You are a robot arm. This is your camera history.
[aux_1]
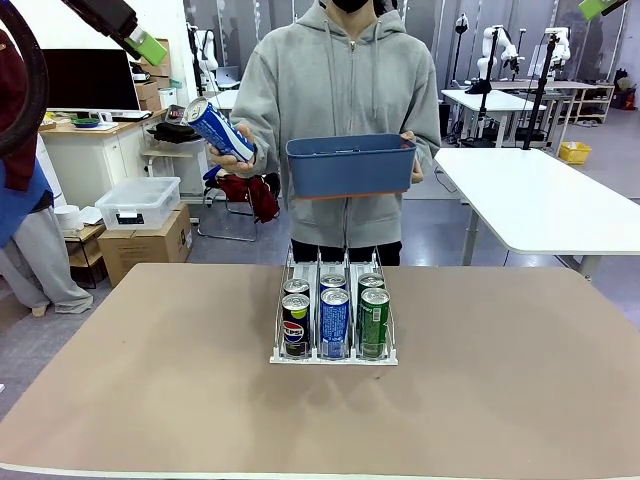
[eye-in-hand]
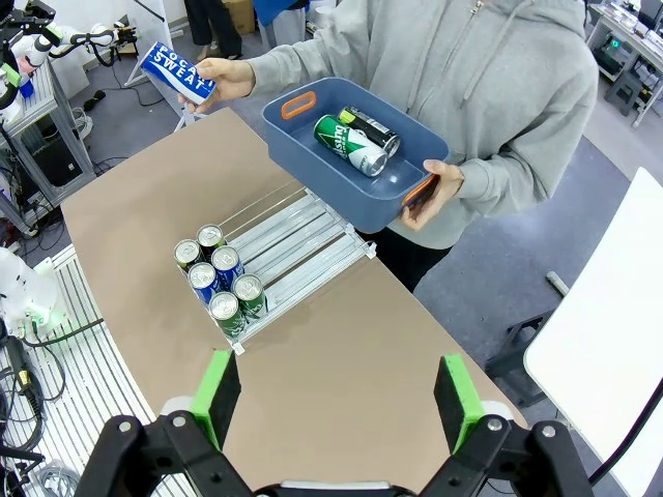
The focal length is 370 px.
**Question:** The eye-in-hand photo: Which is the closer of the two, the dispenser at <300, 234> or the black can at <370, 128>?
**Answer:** The black can sits closer.

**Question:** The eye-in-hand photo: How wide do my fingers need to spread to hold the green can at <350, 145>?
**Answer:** Around 2.2 inches, I'd say.

